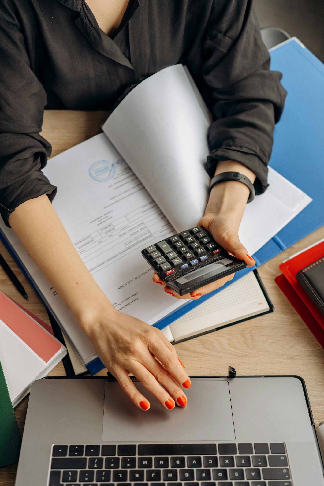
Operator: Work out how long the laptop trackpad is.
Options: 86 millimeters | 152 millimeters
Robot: 152 millimeters
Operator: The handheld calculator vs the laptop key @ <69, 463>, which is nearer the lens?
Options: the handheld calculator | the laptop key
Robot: the laptop key
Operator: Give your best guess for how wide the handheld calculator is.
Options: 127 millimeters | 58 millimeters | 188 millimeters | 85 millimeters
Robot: 85 millimeters
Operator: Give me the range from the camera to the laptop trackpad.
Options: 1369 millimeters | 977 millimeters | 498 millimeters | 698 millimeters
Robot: 498 millimeters
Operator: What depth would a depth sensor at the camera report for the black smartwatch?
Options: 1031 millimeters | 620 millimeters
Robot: 620 millimeters
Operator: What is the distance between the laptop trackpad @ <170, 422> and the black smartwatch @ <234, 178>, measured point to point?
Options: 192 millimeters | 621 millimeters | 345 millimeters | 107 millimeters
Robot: 345 millimeters
